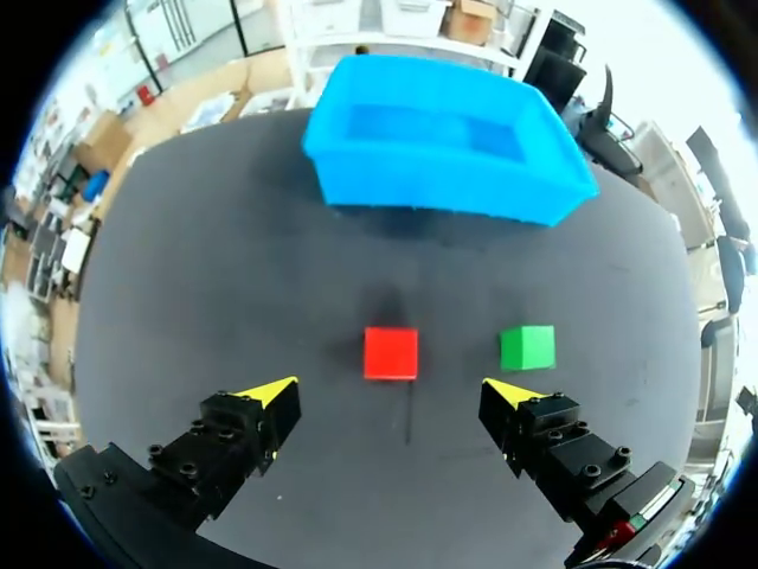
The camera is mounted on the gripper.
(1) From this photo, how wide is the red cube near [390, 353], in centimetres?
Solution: 3.0
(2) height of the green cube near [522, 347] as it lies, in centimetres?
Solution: 2.9
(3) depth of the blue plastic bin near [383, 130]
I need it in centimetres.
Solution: 22.4
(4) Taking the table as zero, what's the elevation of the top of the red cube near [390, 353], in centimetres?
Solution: 2.9
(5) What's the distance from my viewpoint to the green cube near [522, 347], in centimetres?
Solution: 14.7
